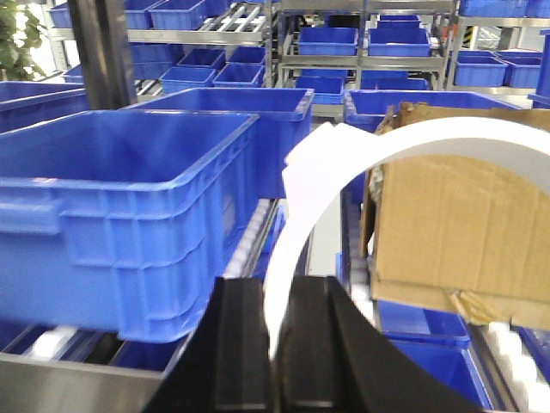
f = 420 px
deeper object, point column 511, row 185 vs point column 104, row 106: point column 104, row 106
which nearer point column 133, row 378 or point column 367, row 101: point column 133, row 378
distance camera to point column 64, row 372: 35.9 centimetres
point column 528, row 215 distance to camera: 41.9 centimetres
